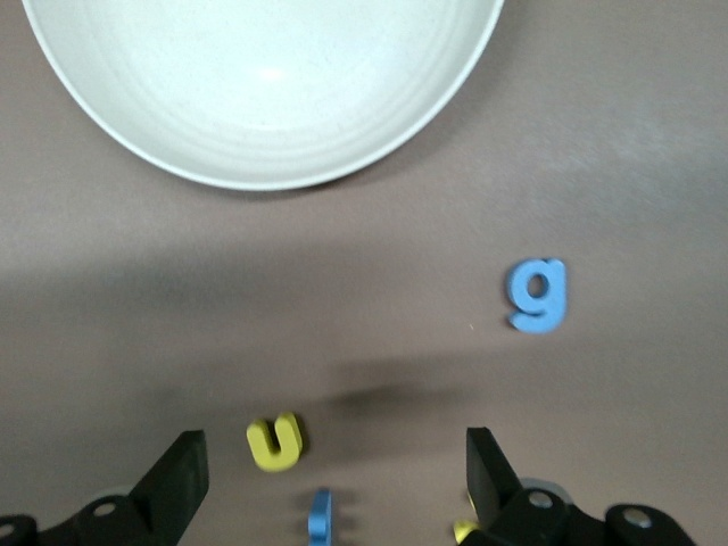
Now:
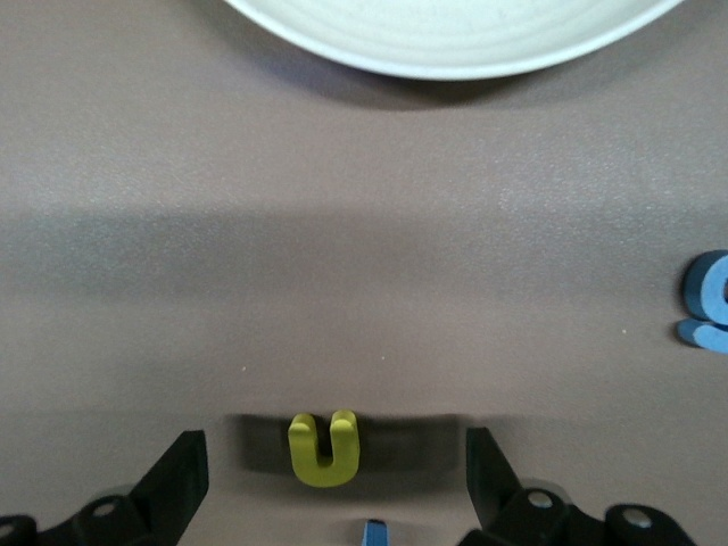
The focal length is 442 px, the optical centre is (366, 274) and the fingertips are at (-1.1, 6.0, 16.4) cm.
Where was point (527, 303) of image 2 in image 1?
[401, 315]
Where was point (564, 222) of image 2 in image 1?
[415, 254]
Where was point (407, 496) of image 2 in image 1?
[342, 467]
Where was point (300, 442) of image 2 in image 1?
[256, 440]
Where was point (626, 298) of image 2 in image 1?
[468, 302]
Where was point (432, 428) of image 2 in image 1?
[351, 414]
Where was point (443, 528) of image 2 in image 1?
[372, 489]
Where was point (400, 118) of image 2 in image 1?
[287, 204]
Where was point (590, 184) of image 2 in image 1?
[427, 226]
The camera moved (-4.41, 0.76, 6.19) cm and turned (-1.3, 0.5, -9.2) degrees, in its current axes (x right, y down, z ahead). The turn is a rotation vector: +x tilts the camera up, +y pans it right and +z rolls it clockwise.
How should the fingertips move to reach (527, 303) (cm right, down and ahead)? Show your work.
In image 1: (401, 315)
Lens distortion: small
Corrected for the turn = (401, 315) rotated by (1.3, -0.5, 9.2) degrees = (391, 310)
Parallax in x = 391 - 527 = -136 px
Pixels from centre = 391 - 366 = 25 px
Depth = (focal length * move right - pixels from centre * move ahead) / parallax = (442 * (-4.41) - 25 * 6.19) / (-136) = (-1949.22 - 154.75) / (-136) = -2103.97 / (-136) = 15.5 cm
Right of the camera = (x - centre x) * depth / focal length = (527 - 366) * 15.5 / 442 = 5.6 cm
Down from the camera = (y - centre y) * depth / focal length = (303 - 274) * 15.5 / 442 = 1.0 cm
Offset = (right, down, depth) - fingertips = (5.6, 1.0, 15.5) - (-1.1, 6.0, 16.4) = (6.7, -5.0, -0.9) cm
Between the fingers? no
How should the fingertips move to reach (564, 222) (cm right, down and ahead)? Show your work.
In image 1: (415, 254)
Lens distortion: small
Corrected for the turn = (415, 254) rotated by (1.3, -0.5, 9.2) degrees = (415, 252)
Parallax in x = 415 - 564 = -149 px
Pixels from centre = 415 - 366 = 49 px
Depth = (focal length * move right - pixels from centre * move ahead) / parallax = (442 * (-4.41) - 49 * 6.19) / (-149) = (-1949.22 - 303.31) / (-149) = -2252.53 / (-149) = 15.1 cm
Right of the camera = (x - centre x) * depth / focal length = (564 - 366) * 15.1 / 442 = 6.8 cm
Down from the camera = (y - centre y) * depth / focal length = (222 - 274) * 15.1 / 442 = -1.8 cm
Offset = (right, down, depth) - fingertips = (6.8, -1.8, 15.1) - (-1.1, 6.0, 16.4) = (7.9, -7.8, -1.3) cm
Between the fingers? no
